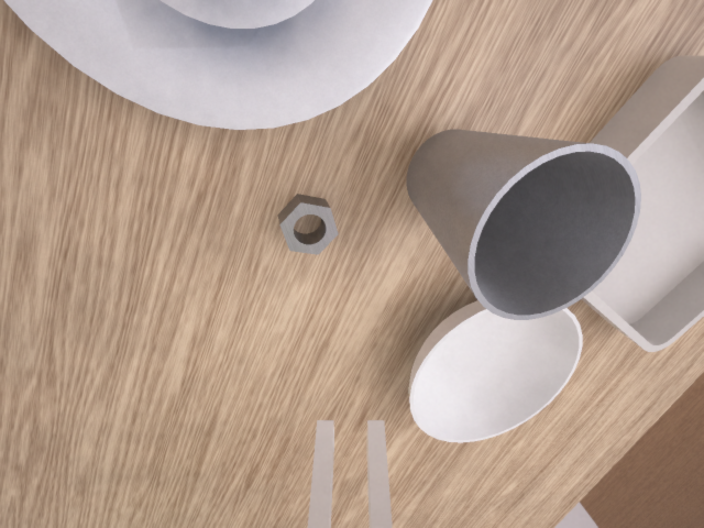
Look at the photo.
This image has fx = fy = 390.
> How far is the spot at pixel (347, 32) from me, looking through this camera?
7.8 inches
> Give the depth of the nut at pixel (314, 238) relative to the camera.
9.9 inches
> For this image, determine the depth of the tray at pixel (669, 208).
12.8 inches
